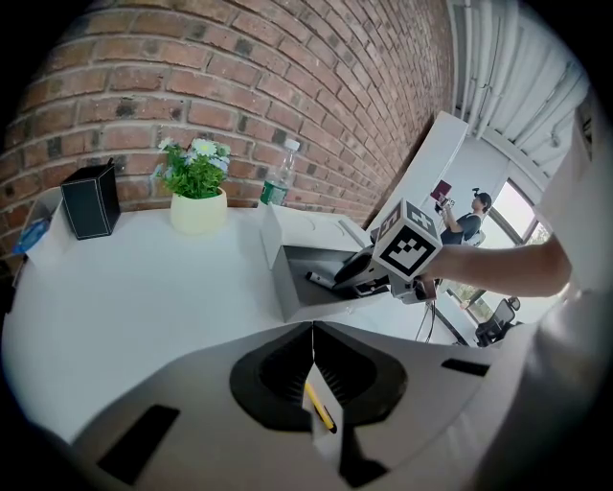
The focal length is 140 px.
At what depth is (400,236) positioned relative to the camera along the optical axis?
0.151m

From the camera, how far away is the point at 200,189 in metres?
0.224

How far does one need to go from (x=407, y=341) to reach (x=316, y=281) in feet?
0.756

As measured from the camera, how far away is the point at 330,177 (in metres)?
0.610

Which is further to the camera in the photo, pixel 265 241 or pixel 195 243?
pixel 265 241

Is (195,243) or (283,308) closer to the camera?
(283,308)

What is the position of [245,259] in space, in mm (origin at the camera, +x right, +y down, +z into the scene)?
(-120, 22, 273)

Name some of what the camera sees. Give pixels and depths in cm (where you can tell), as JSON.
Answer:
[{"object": "potted plant", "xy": [199, 204], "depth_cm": 23.2}, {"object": "box", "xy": [289, 289], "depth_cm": 20.3}, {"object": "yellow cutter", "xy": [321, 408]}, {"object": "black cube holder", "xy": [89, 202]}]

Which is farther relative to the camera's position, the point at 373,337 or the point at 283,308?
the point at 283,308

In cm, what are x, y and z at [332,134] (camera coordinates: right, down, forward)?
(9.8, -41.9, 44.8)

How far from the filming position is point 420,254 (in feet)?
0.487

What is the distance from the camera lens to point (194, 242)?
0.803 feet

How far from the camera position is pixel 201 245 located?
247mm

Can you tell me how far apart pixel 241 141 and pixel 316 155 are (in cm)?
27.8

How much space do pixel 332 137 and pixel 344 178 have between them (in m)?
0.242

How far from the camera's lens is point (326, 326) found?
94mm

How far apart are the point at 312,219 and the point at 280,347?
1.105ft

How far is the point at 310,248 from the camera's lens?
30.5 cm
